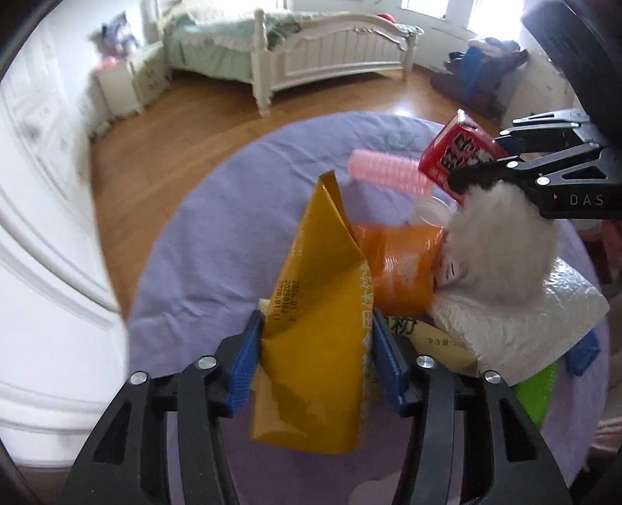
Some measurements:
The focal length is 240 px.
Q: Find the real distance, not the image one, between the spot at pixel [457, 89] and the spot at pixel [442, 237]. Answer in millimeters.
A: 2770 millimeters.
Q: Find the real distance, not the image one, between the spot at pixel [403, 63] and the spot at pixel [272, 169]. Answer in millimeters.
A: 2670 millimeters.
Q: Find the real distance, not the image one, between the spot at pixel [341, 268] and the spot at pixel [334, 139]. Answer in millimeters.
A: 176 millimeters.
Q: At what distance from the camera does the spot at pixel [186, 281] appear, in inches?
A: 5.7 inches.
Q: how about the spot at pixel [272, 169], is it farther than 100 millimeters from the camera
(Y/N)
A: Y.
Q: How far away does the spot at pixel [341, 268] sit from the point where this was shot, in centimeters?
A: 11.2 centimeters.
